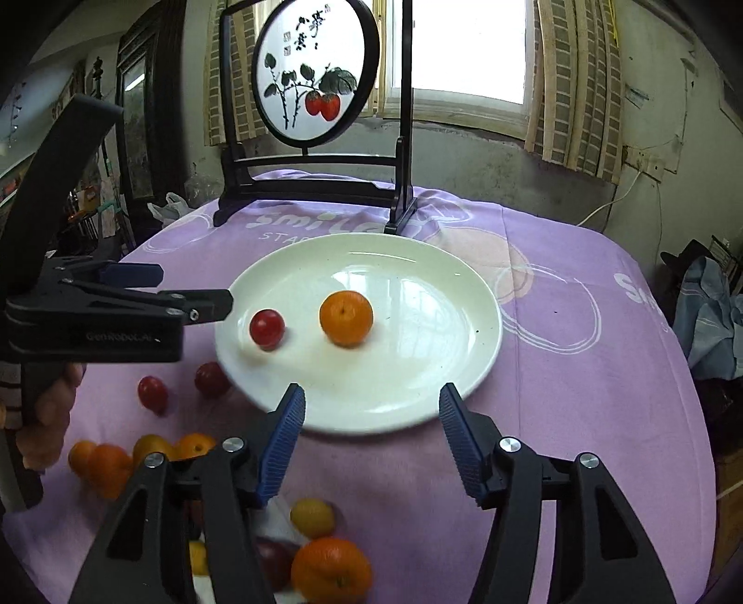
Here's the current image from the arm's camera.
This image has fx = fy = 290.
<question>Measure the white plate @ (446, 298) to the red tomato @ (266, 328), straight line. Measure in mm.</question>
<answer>176 mm</answer>
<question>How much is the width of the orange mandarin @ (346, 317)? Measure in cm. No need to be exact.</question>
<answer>5 cm</answer>
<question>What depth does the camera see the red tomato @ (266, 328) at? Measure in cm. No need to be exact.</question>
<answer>22 cm</answer>
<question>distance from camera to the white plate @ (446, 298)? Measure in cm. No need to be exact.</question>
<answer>29 cm</answer>
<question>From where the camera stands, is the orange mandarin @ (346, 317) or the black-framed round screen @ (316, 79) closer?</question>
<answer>the orange mandarin</answer>
